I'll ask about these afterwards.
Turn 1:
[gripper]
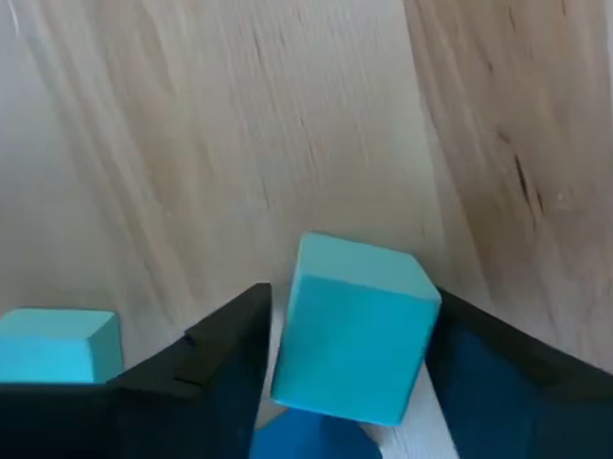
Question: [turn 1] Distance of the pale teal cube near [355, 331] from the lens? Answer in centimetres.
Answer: 8.1 cm

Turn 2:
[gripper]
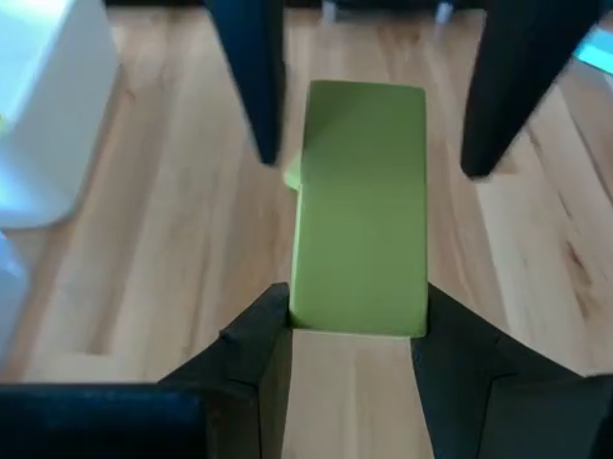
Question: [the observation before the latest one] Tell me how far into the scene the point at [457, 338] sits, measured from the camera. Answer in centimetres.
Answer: 8.3 cm

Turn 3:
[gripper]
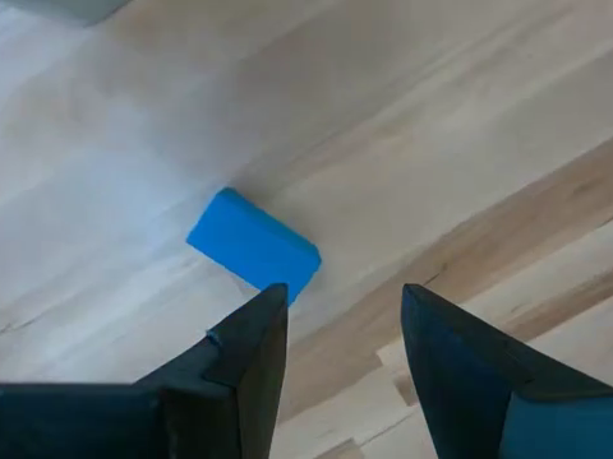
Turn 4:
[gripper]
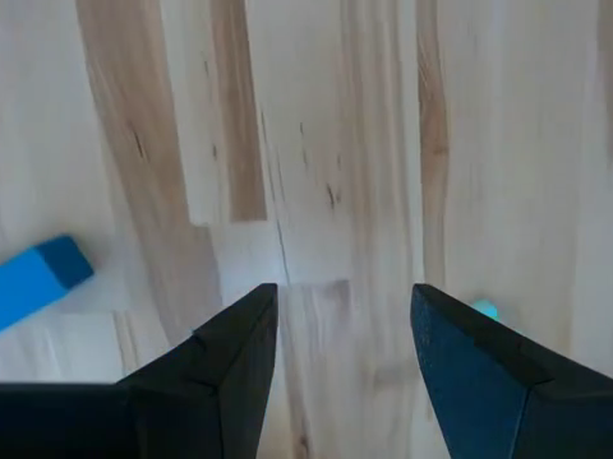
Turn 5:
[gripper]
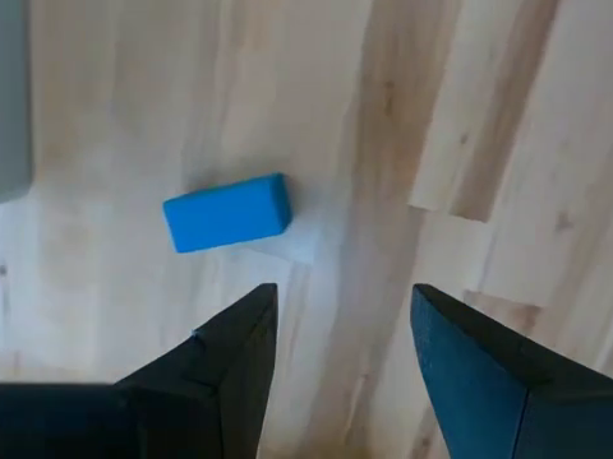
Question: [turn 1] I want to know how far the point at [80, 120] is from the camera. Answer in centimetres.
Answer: 9.6 cm

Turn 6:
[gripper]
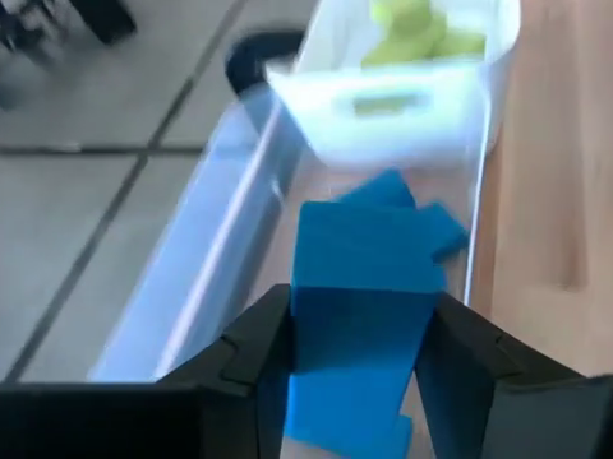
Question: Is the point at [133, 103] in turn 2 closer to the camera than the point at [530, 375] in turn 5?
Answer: No

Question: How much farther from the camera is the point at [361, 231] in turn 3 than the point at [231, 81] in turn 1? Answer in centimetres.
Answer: 13.1 cm

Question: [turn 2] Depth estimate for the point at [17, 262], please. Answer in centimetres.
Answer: 24.3 cm

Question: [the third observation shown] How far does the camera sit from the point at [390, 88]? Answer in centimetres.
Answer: 20.9 cm

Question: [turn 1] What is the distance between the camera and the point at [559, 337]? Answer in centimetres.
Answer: 10.6 cm

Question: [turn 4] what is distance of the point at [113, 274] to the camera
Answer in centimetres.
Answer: 24.0 cm

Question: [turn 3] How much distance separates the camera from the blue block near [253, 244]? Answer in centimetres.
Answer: 19.4 cm

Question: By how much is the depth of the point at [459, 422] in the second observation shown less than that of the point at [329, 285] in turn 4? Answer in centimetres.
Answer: 16.6 cm

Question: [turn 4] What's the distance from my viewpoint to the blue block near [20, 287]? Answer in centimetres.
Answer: 21.2 cm

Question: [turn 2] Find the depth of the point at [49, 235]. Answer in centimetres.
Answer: 26.6 cm

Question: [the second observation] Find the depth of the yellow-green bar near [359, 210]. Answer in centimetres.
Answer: 9.0 cm

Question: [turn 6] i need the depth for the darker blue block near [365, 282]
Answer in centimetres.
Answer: 8.2 cm

